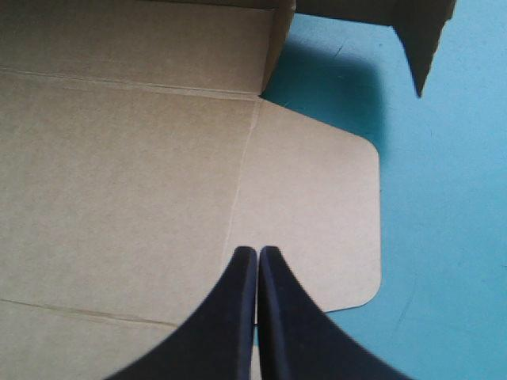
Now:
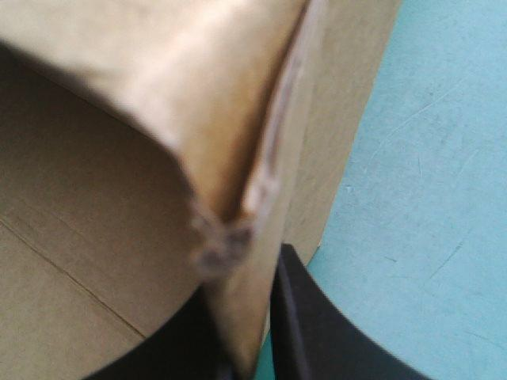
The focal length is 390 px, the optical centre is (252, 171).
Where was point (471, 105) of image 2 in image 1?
out of view
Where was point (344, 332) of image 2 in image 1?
on the gripper
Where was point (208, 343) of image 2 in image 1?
on the gripper
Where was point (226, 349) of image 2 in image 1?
on the gripper
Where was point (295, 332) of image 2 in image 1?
on the gripper
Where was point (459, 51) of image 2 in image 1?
out of view
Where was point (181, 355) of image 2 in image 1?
on the gripper
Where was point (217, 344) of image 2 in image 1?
on the gripper
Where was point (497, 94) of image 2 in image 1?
out of view
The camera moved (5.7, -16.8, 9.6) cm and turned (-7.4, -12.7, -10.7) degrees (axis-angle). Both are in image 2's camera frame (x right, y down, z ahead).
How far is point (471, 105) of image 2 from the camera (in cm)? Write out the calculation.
Match in image 1: out of view, so can't triangulate
Depth by eye ~ 25.0 cm
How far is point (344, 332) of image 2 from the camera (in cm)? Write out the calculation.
Match in image 1: it moves with the camera, so can't triangulate
Depth by eye ~ 7.5 cm
